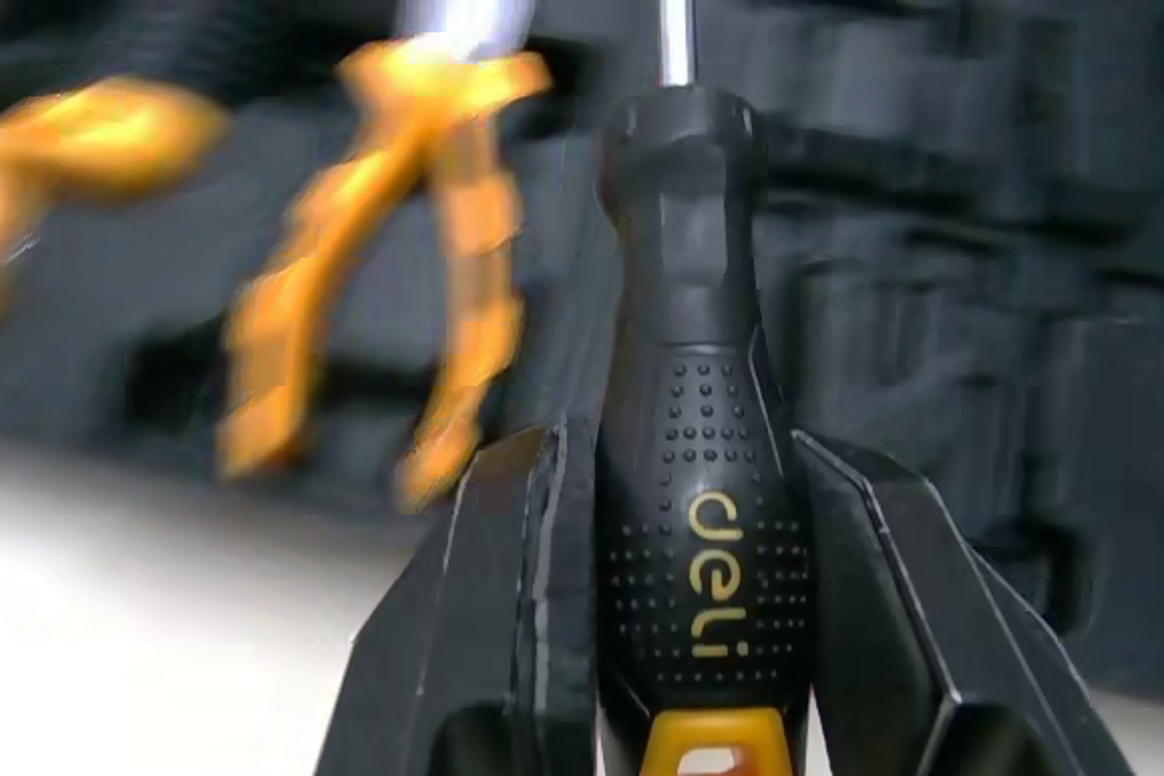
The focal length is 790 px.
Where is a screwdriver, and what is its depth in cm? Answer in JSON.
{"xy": [704, 561], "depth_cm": 7.3}
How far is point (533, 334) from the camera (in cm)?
15.1
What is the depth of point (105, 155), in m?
0.161
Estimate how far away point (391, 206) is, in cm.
16.1
